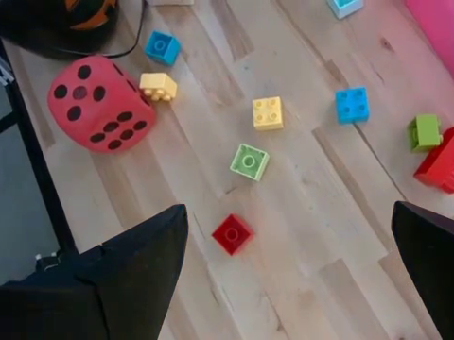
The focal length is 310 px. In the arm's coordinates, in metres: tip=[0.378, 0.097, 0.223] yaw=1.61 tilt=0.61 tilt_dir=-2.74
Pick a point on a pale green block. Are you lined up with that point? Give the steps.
Pale green block: pixel (249, 161)
Spot straight below the gripper: (330, 226)
Error right in the picture ≈ -0.084 m
Error up in the picture ≈ 0.070 m
Picture right, in the arm's axes = (cos(yaw), sin(yaw)) = (cos(1.61), sin(1.61)) = (-0.039, 0.999)
Picture up, in the arm's axes = (-sin(yaw), cos(yaw)) = (-0.999, -0.039)
Move = error right × picture right + error up × picture up = -0.084 × (-0.039, 0.999) + 0.070 × (-0.999, -0.039) = (-0.067, -0.087) m
Goal = tip + move = (0.378, 0.097) + (-0.067, -0.087) = (0.311, 0.010) m
Length of the move = √((-0.067)² + (-0.087)²) = 0.110 m
Lined up (within 0.02 m)? 0.110 ≥ 0.02, so no
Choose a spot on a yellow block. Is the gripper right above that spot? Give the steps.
Yellow block: pixel (269, 112)
Spot straight below the gripper: (330, 226)
Error right in the picture ≈ -0.061 m
Error up in the picture ≈ 0.124 m
Picture right, in the arm's axes = (cos(yaw), sin(yaw)) = (cos(1.61), sin(1.61)) = (-0.039, 0.999)
Picture up, in the arm's axes = (-sin(yaw), cos(yaw)) = (-0.999, -0.039)
Move = error right × picture right + error up × picture up = -0.061 × (-0.039, 0.999) + 0.124 × (-0.999, -0.039) = (-0.121, -0.066) m
Goal = tip + move = (0.378, 0.097) + (-0.121, -0.066) = (0.257, 0.031) m
Length of the move = √((-0.121)² + (-0.066)²) = 0.138 m
Lined up (within 0.02 m)? 0.138 ≥ 0.02, so no
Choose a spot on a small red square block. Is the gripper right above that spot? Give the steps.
Small red square block: pixel (230, 232)
Spot straight below the gripper: (330, 226)
Error right in the picture ≈ -0.103 m
Error up in the picture ≈ -0.007 m
Picture right, in the arm's axes = (cos(yaw), sin(yaw)) = (cos(1.61), sin(1.61)) = (-0.039, 0.999)
Picture up, in the arm's axes = (-sin(yaw), cos(yaw)) = (-0.999, -0.039)
Move = error right × picture right + error up × picture up = -0.103 × (-0.039, 0.999) + (-0.007) × (-0.999, -0.039) = (0.011, -0.103) m
Goal = tip + move = (0.378, 0.097) + (0.011, -0.103) = (0.389, -0.006) m
Length of the move = √(0.011² + (-0.103)²) = 0.104 m
Lined up (within 0.02 m)? 0.104 ≥ 0.02, so no
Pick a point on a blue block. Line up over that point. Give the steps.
Blue block: pixel (352, 104)
Spot straight below the gripper: (330, 226)
Error right in the picture ≈ 0.029 m
Error up in the picture ≈ 0.128 m
Picture right, in the arm's axes = (cos(yaw), sin(yaw)) = (cos(1.61), sin(1.61)) = (-0.039, 0.999)
Picture up, in the arm's axes = (-sin(yaw), cos(yaw)) = (-0.999, -0.039)
Move = error right × picture right + error up × picture up = 0.029 × (-0.039, 0.999) + 0.128 × (-0.999, -0.039) = (-0.129, 0.024) m
Goal = tip + move = (0.378, 0.097) + (-0.129, 0.024) = (0.249, 0.121) m
Length of the move = √((-0.129)² + 0.024²) = 0.131 m
Already lined up (within 0.02 m)? 0.131 ≥ 0.02, so no
